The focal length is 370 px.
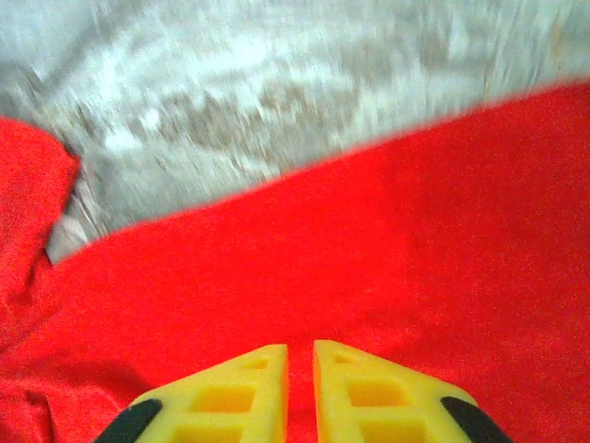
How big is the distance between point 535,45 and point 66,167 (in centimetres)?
28.4

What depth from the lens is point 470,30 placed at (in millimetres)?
126

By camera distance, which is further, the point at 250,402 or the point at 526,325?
the point at 526,325

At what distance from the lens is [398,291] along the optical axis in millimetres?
140

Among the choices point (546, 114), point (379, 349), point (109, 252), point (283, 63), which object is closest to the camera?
point (546, 114)

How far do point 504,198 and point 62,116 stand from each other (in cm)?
28.7

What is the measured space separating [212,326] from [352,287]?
83 mm

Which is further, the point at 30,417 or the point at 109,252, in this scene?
the point at 30,417

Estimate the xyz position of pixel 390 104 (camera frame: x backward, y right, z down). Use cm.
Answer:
(-14.2, 3.7, -4.6)

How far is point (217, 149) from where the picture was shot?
0.619 ft

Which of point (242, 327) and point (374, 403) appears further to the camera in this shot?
point (242, 327)

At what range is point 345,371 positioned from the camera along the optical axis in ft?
0.242

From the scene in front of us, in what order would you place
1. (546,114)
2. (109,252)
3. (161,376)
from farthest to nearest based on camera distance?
1. (109,252)
2. (161,376)
3. (546,114)

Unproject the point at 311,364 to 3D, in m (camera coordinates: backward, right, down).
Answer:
(-0.161, 0.007, 0.063)

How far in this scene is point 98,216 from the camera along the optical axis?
0.806ft

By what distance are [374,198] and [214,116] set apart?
0.096 metres

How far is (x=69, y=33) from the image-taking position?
256 millimetres

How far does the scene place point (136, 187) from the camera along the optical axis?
8.80 inches

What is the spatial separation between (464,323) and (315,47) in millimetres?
126

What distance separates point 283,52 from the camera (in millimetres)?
166

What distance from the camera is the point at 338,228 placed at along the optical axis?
6.01 inches

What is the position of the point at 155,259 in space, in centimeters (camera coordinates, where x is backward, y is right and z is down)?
(-21.2, -8.1, 2.2)

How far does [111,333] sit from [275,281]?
0.449 feet
